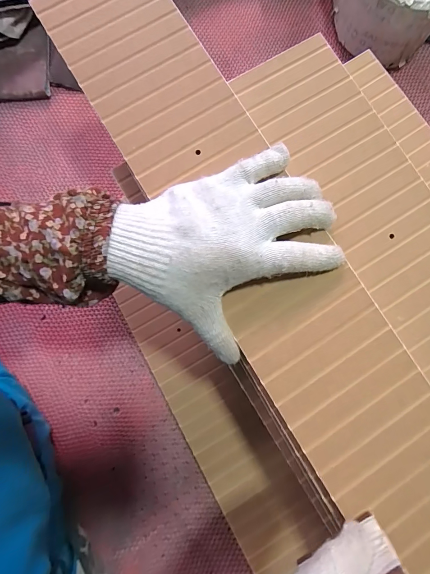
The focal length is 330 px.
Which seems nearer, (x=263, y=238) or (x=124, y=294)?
(x=263, y=238)

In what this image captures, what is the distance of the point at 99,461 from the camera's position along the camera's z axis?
0.502 meters

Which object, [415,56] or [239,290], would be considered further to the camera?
[415,56]

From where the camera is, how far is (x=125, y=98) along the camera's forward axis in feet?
0.923

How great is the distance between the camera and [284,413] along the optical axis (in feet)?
0.915

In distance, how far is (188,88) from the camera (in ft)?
0.910

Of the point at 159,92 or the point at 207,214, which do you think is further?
the point at 159,92

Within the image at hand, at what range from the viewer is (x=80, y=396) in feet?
1.661

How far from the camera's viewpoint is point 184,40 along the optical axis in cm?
27.5

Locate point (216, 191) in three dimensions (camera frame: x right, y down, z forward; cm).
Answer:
(0.3, -7.7, 24.9)

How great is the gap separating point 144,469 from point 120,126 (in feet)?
1.423

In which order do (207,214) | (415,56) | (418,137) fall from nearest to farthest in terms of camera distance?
(207,214) < (418,137) < (415,56)

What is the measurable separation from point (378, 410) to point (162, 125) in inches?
11.77

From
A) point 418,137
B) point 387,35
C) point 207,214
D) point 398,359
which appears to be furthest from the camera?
point 387,35

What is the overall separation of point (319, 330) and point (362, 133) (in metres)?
0.187

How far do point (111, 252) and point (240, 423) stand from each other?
13.17 inches

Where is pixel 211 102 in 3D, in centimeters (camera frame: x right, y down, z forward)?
(-0.2, -16.8, 27.6)

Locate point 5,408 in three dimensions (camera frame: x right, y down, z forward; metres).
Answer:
(-0.202, 0.111, 0.374)

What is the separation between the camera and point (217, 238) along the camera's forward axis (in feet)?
0.780

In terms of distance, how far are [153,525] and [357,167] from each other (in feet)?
1.670

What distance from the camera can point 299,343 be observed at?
277 millimetres

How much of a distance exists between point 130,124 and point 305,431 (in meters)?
0.295

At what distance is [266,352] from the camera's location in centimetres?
27.9
